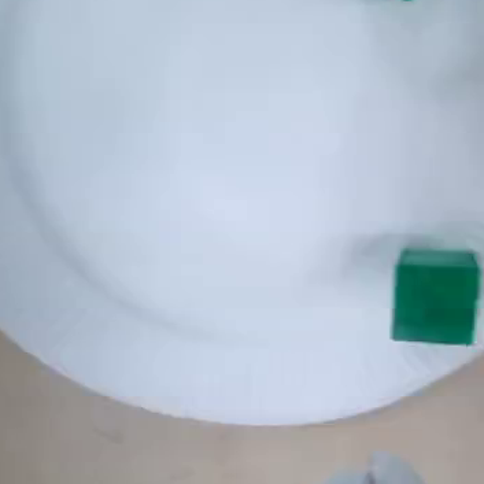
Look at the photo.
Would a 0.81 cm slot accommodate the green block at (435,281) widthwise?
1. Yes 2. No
2
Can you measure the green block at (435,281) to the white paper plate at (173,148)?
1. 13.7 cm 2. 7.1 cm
2
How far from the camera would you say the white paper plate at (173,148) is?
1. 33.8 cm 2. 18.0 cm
2
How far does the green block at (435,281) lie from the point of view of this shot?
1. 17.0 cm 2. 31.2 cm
1
